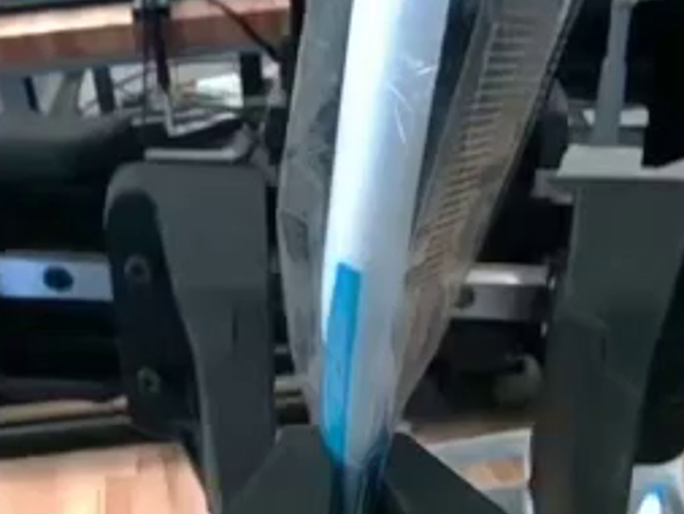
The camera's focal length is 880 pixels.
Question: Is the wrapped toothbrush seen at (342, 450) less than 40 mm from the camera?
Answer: Nope

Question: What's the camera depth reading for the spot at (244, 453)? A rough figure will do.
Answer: 120 mm

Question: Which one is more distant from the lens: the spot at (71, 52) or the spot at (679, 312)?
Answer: The spot at (71, 52)

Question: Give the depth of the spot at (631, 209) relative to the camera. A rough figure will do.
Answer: 153 mm

